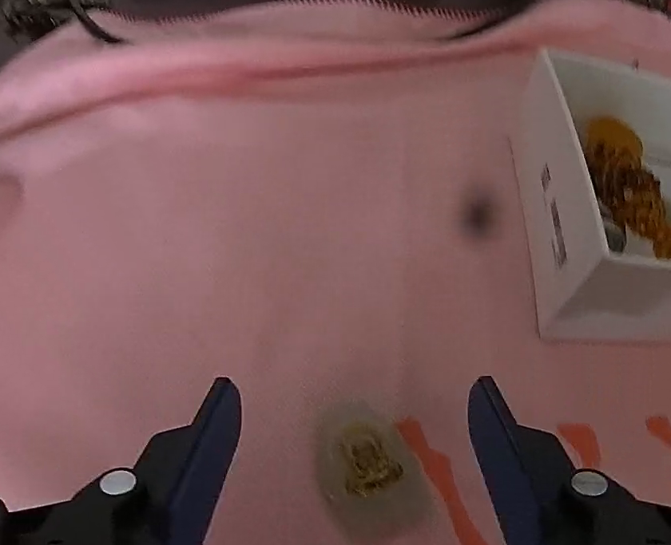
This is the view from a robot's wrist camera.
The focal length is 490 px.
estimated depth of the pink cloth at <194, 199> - 17 cm.
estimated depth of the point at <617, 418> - 13 cm.
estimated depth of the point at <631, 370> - 14 cm.
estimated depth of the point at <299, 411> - 14 cm.
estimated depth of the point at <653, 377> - 14 cm.
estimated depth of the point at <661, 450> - 13 cm.
